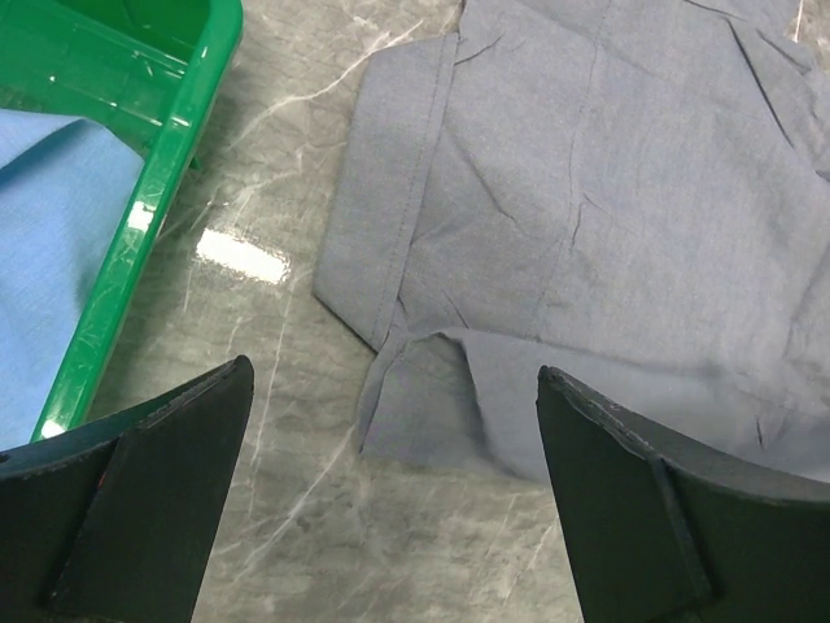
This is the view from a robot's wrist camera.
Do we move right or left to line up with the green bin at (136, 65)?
left

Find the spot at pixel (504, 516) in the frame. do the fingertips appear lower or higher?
higher

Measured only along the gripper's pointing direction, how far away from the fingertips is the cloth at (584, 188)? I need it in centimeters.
16.6

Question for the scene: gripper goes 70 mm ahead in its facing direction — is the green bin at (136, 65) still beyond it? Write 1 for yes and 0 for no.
1

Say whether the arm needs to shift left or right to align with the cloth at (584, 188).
right

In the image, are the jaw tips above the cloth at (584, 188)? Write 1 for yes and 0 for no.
0

